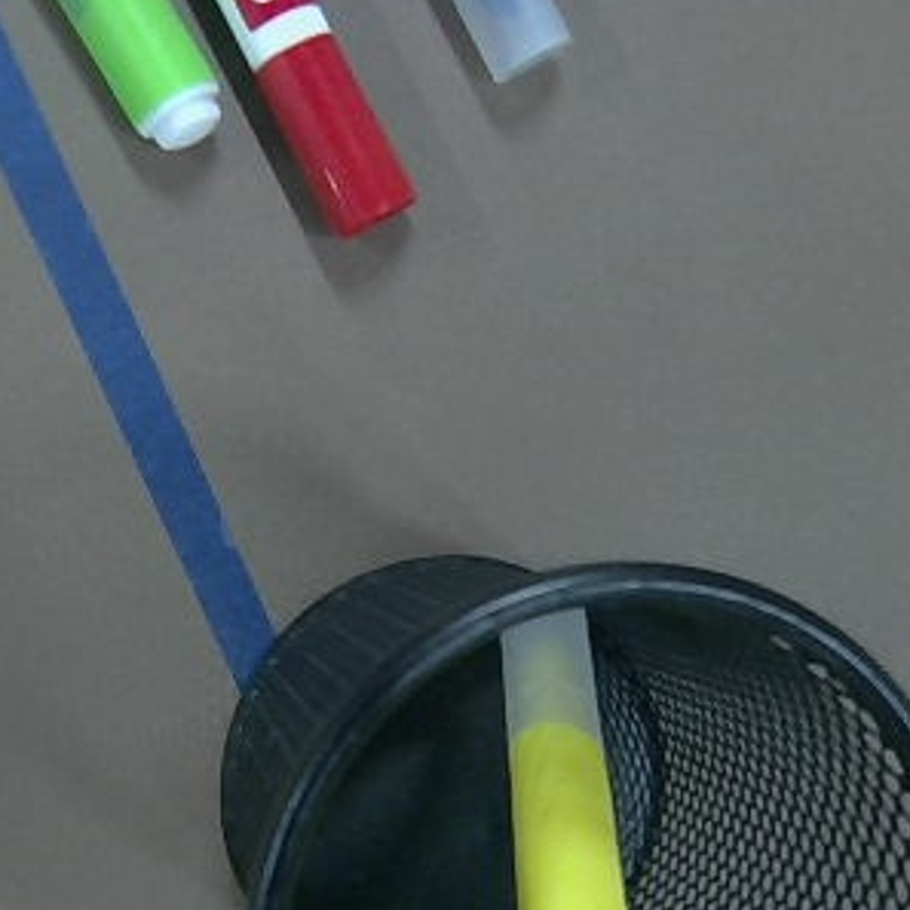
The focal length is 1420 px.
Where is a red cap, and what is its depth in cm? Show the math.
Position in the image: (360, 185)
Edges: (291, 47), (379, 223)
Span in the image = sqrt((379 - 291)^2 + (223 - 47)^2) = 197 px
Physical span: about 3.1 cm
Depth = focal length * physical span / span in the image = 1420 * 3.1 / 197 = 22.3 cm
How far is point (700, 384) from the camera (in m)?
0.264
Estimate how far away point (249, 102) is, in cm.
24.5
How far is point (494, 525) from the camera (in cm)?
25.8
